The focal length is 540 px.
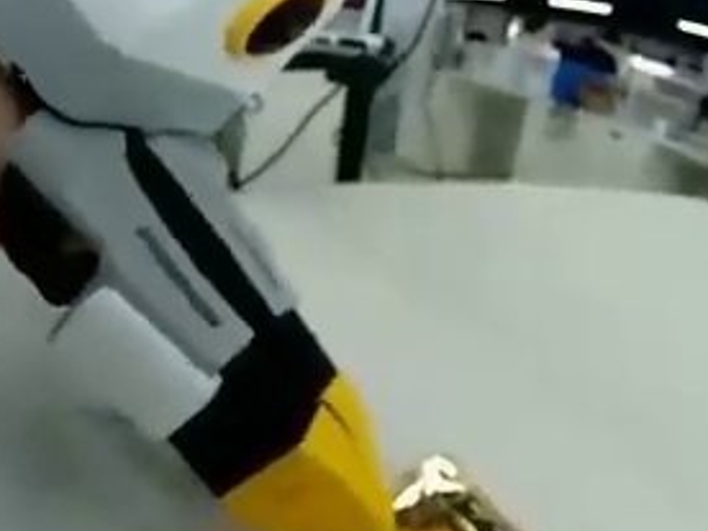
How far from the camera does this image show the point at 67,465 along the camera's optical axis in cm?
15.1

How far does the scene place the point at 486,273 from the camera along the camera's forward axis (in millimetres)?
333

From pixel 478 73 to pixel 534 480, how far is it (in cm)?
331.9

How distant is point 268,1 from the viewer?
104mm

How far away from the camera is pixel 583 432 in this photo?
0.637 ft

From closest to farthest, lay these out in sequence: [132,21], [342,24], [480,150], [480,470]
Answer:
[132,21] < [480,470] < [342,24] < [480,150]

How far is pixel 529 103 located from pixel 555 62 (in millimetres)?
315

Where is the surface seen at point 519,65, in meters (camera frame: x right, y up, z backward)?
(0.903, 1.181, -2.868)

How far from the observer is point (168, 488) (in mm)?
148

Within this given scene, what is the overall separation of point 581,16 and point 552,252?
14.960ft

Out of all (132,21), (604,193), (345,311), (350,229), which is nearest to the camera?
(132,21)

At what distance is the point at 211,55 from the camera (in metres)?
0.109

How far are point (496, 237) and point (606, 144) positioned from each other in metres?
2.139

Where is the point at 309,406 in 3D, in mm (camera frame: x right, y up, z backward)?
(-10, -32, -119)

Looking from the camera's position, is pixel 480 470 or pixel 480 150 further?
pixel 480 150

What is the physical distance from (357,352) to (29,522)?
0.148 m

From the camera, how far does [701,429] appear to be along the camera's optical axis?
0.203 metres

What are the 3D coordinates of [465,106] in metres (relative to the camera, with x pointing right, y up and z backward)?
(0.675, 1.022, -3.282)

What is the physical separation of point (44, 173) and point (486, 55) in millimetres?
3491

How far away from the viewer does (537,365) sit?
0.238 m

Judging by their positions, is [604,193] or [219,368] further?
[604,193]

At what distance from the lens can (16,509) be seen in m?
0.130
